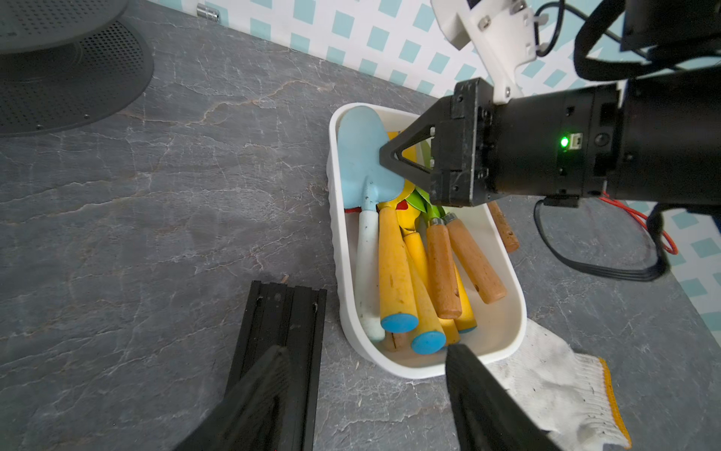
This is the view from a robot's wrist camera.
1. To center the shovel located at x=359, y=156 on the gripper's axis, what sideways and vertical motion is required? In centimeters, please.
0.4 cm to the left and 3.0 cm up in the gripper frame.
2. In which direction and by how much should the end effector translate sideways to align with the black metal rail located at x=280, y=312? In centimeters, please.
6.2 cm to the left, roughly.
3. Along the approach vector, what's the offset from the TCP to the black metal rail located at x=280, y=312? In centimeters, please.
Close to 7.6 cm.
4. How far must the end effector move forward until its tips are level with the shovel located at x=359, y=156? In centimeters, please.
17.4 cm from the fingertips.
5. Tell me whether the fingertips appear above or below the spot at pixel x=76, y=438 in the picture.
The fingertips appear above the spot at pixel x=76, y=438 in the picture.
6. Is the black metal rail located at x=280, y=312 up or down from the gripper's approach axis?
In the gripper frame, pointing straight at the black metal rail located at x=280, y=312 requires the gripper to move down.
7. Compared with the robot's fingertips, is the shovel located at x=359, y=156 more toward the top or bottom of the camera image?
The shovel located at x=359, y=156 is nearer the top of the camera image than the robot's fingertips.
